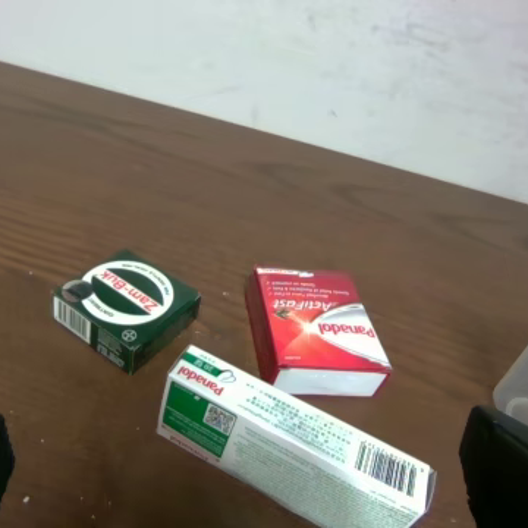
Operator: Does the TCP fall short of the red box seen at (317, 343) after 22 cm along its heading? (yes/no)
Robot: No
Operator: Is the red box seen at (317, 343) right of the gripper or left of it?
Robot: Right
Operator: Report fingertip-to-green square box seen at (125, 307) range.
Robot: Around 19.3 cm
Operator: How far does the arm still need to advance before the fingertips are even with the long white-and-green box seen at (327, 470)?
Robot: Around 7.1 cm
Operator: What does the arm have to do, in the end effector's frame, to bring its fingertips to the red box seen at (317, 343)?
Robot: Right 5.4 cm, down 9.4 cm, forward 16.2 cm
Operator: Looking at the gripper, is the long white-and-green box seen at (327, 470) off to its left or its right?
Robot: Right
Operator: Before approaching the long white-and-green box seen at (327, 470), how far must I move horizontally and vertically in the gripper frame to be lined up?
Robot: Right 4.4 cm, down 9.4 cm
